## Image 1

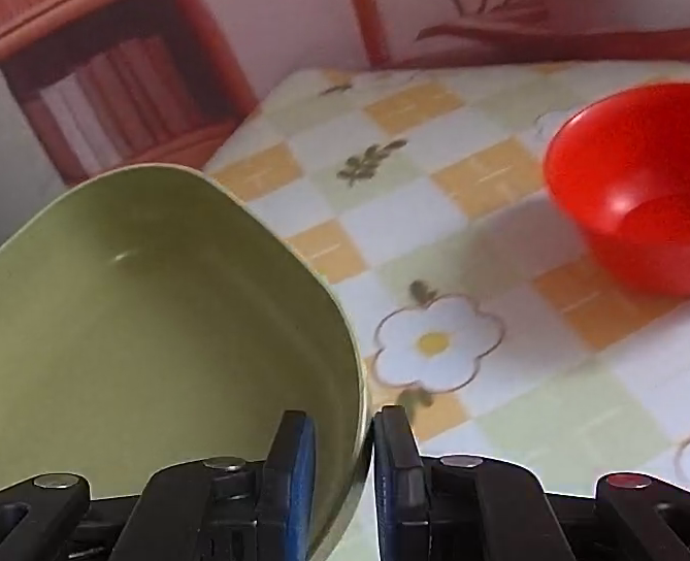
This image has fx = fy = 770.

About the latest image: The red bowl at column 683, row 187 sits 13.9 inches from the camera.
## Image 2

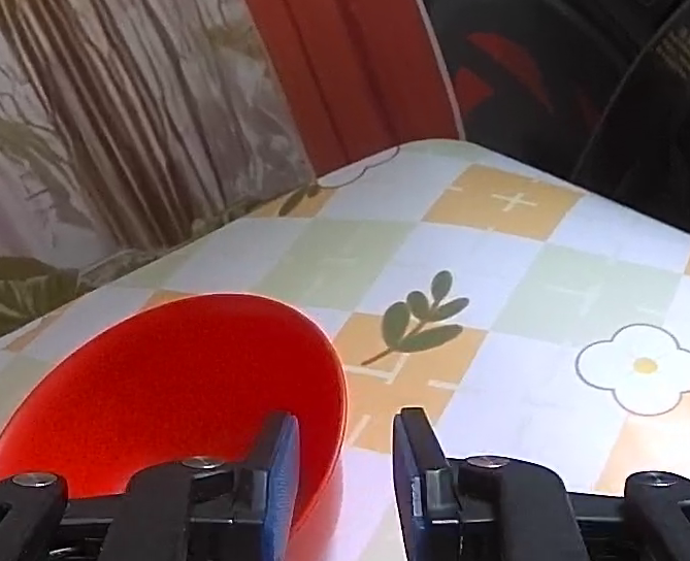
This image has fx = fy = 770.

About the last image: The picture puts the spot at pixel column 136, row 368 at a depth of 8.4 inches.
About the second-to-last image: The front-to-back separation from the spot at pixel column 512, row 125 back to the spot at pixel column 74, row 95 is 9.0 inches.
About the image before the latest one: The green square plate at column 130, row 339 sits 7.5 inches from the camera.
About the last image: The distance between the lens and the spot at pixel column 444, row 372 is 10.2 inches.
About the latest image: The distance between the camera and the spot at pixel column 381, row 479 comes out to 9.2 inches.
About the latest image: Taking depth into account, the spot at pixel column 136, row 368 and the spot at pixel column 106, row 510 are 5.1 inches apart.
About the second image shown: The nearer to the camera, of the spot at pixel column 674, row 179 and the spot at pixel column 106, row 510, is the spot at pixel column 106, row 510.
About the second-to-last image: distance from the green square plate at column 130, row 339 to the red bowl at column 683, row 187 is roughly 11.0 inches
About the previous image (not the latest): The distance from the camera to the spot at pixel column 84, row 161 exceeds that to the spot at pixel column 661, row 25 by 8.2 inches.
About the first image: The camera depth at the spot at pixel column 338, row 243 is 16.9 inches.
